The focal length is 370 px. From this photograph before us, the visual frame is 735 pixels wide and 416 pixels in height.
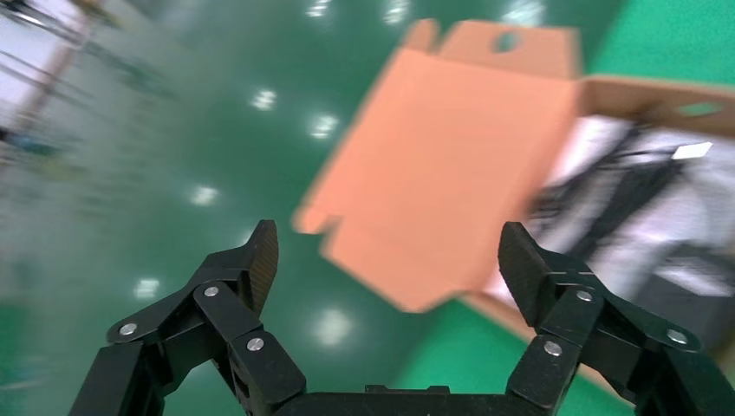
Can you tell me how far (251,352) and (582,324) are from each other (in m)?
0.080

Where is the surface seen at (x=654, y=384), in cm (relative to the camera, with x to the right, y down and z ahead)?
(7.1, 4.3, 9.3)

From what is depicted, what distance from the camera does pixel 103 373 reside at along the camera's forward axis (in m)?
0.081

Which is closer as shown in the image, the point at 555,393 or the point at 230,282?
the point at 555,393

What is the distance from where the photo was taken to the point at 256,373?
0.078 m

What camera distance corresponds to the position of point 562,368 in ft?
0.261

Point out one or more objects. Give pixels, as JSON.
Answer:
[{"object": "lid", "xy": [452, 173]}]

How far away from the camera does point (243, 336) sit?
88mm

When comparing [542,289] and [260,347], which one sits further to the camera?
[542,289]

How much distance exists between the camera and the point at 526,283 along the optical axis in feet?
0.438

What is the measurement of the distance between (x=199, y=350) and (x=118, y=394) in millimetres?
30

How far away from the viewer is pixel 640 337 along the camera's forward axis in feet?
0.315

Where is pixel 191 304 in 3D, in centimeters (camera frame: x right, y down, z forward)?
(-5.0, 2.8, 10.9)

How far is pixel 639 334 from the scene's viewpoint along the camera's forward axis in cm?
9.6

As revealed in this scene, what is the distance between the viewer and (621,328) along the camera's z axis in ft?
0.337

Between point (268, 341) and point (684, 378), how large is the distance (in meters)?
0.091

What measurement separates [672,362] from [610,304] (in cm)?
2.1
